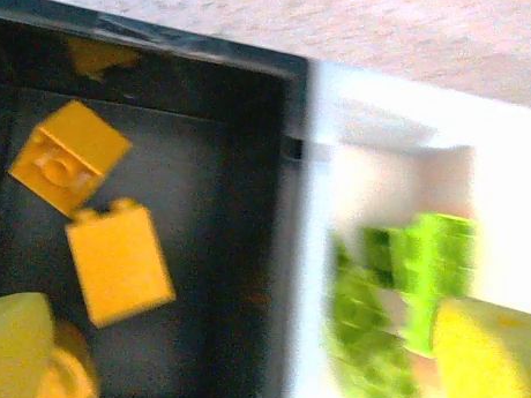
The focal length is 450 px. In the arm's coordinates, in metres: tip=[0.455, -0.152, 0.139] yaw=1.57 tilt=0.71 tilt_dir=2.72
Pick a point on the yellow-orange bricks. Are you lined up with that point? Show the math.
Yellow-orange bricks: pixel (119, 262)
Spot straight below the gripper: (165, 274)
Error right in the picture: about -0.018 m
Error up in the picture: about 0.005 m
Picture right, in the arm's axes = (cos(yaw), sin(yaw)) = (cos(1.57), sin(1.57)) = (0.001, 1.000)
Picture up, in the arm's axes = (-sin(yaw), cos(yaw)) = (-1.000, 0.001)
Move = error right * picture right + error up * picture up = -0.018 * (0.001, 1.000) + 0.005 * (-1.000, 0.001) = (-0.005, -0.018) m
New position = tip + move = (0.455, -0.152) + (-0.005, -0.018) = (0.450, -0.170) m
Distance to move = sqrt((-0.005)^2 + (-0.018)^2) = 0.019 m
Lined up (within 0.02 m)? 0.019 < 0.02, so yes
